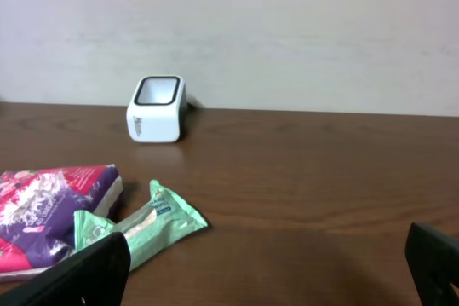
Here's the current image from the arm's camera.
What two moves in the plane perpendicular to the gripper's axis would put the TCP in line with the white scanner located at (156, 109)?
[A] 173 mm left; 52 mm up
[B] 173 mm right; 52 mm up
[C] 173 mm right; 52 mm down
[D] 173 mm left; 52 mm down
[D]
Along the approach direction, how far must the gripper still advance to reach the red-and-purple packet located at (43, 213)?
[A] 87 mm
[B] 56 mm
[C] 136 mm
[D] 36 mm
[C]
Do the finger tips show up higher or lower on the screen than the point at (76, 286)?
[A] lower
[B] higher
[B]
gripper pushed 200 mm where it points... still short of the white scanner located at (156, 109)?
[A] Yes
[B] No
[A]
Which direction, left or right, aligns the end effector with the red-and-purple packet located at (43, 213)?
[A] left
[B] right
[A]
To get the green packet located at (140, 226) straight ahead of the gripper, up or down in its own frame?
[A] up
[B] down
[B]
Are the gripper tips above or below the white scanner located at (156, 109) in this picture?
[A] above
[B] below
[B]
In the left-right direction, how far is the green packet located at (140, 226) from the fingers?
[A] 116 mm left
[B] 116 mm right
[A]
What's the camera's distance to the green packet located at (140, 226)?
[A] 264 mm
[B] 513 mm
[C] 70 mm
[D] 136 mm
[A]
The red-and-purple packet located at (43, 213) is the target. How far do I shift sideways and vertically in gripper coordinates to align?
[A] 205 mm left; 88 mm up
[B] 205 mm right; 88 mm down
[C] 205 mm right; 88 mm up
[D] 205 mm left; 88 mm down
[D]
